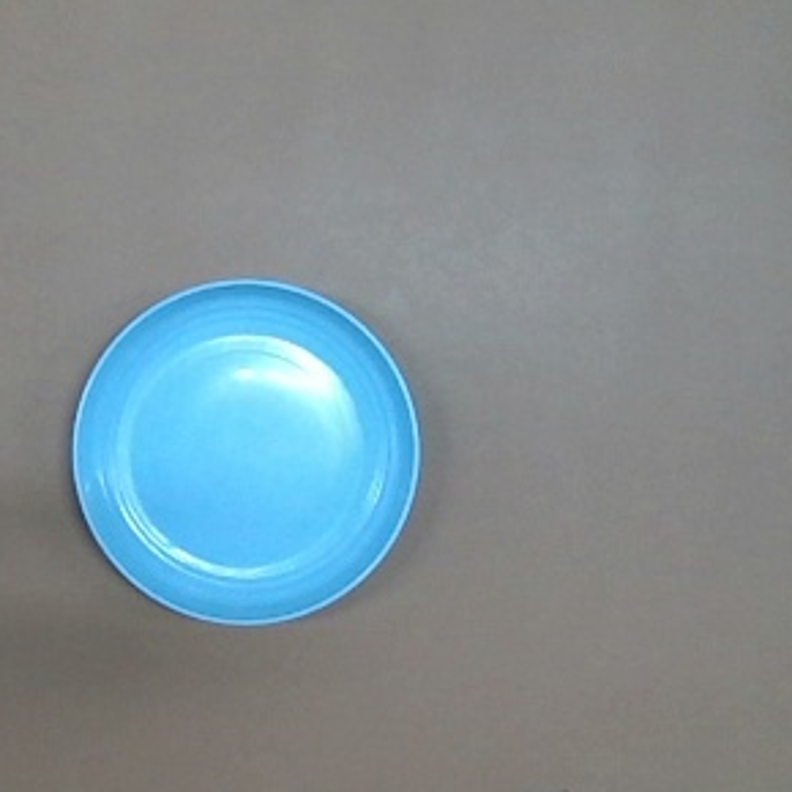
Find the true width of the blue plate at x=247, y=449. Tell me briefly.
Answer:
About 199 mm.
So how far away from us is the blue plate at x=247, y=449 in this picture? Tell me briefly.
Answer:
Its depth is about 620 mm.
